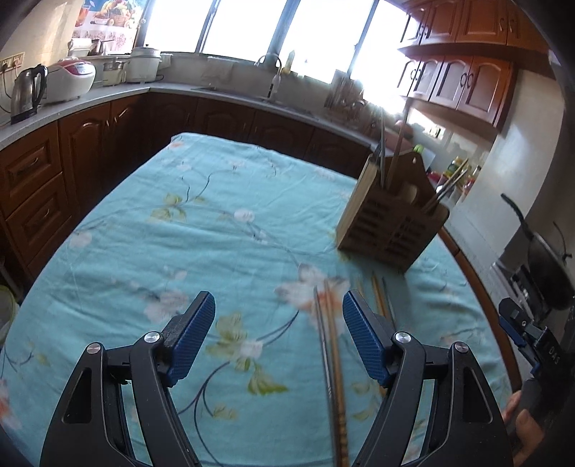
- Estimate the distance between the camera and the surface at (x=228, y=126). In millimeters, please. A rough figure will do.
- 1170mm
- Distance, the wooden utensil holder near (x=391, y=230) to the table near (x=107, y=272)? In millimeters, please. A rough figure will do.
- 373mm
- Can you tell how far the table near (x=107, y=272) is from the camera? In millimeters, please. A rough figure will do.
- 180mm
